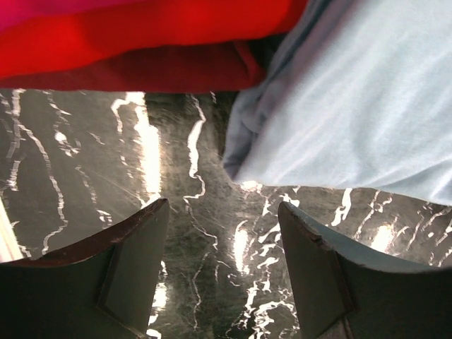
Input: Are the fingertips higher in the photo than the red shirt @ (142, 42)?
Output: No.
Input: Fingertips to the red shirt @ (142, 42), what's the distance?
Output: 3.5 inches.
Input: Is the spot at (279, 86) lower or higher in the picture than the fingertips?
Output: Higher.
